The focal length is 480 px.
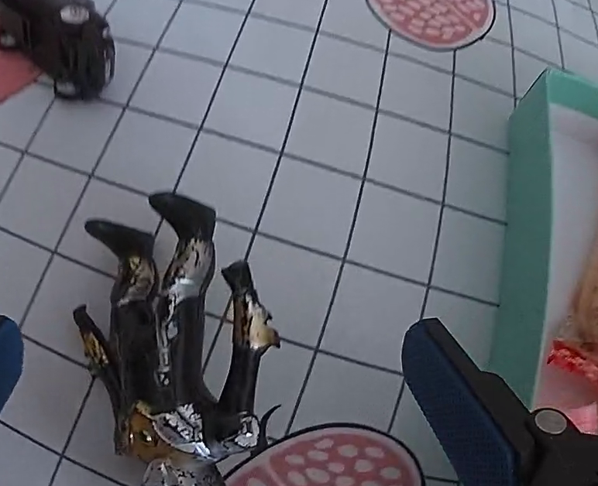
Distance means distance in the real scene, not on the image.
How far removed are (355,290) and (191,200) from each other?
0.058 m

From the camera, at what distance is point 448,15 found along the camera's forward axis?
7.38 inches

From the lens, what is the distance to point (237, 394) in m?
0.107

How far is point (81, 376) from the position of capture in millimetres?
127

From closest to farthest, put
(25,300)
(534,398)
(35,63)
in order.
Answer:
(534,398) < (25,300) < (35,63)

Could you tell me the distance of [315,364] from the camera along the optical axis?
137 millimetres

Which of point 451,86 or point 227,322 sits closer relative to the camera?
point 227,322

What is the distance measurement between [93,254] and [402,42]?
14.2 centimetres

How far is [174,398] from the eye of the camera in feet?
0.331

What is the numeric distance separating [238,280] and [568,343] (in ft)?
0.353

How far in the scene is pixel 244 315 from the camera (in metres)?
0.109

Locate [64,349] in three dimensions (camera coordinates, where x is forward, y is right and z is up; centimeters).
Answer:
(12.8, -6.8, -3.4)

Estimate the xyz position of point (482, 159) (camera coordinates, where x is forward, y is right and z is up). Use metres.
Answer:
(0.166, 0.069, 0.028)

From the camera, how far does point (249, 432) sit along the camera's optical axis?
0.341 feet

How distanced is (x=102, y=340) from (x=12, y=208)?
0.057 meters

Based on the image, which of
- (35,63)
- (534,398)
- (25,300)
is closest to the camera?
(534,398)

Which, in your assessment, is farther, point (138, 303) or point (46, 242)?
point (46, 242)

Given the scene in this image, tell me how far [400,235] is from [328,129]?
0.044 metres

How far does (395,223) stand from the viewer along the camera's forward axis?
0.504 feet

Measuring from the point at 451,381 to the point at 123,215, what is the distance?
10.8cm

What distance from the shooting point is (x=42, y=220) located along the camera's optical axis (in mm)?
139

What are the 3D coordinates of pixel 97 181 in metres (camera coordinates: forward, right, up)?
(0.146, -0.066, 0.020)

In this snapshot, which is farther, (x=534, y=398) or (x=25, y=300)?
(x=25, y=300)
